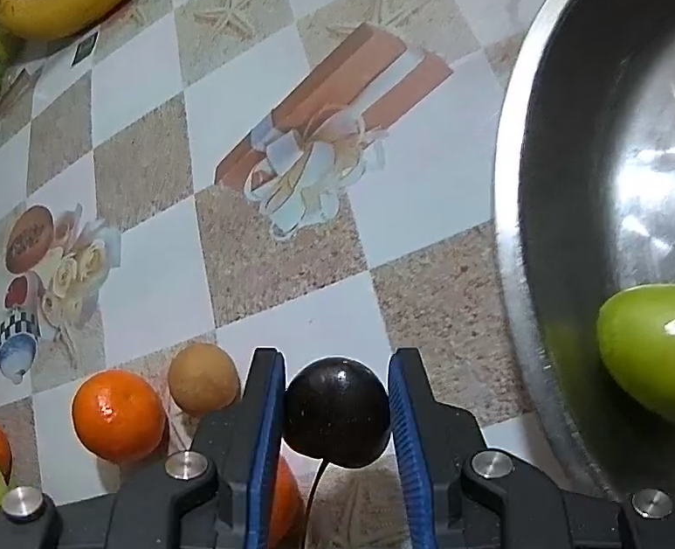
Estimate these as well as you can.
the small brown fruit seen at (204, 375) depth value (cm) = 17.9
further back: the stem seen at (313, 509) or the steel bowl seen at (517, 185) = stem
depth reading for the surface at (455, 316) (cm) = 16.6
